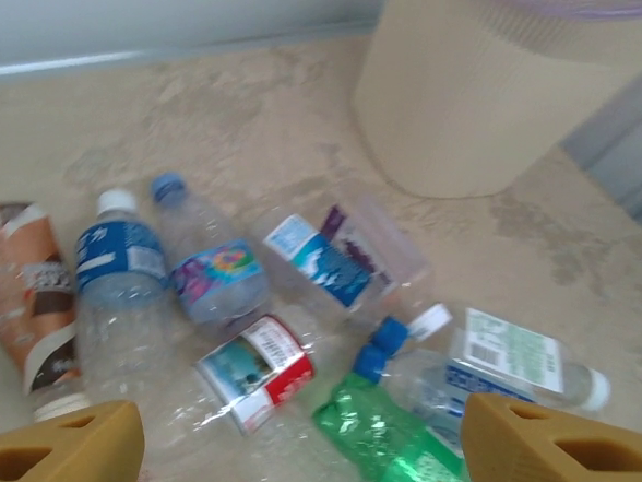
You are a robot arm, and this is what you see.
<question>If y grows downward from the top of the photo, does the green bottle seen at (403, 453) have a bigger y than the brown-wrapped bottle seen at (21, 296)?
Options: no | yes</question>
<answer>yes</answer>
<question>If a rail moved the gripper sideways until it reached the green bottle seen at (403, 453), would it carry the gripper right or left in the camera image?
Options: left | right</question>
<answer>right</answer>
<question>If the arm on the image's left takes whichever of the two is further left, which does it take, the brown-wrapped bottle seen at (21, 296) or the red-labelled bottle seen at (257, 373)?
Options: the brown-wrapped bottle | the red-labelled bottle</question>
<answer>the brown-wrapped bottle</answer>
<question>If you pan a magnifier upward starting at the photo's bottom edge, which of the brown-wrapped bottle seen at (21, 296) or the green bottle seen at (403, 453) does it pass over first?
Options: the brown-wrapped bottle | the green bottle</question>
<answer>the green bottle</answer>
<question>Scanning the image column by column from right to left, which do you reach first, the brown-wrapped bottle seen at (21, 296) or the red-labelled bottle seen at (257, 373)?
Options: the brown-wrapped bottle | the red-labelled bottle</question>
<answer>the red-labelled bottle</answer>
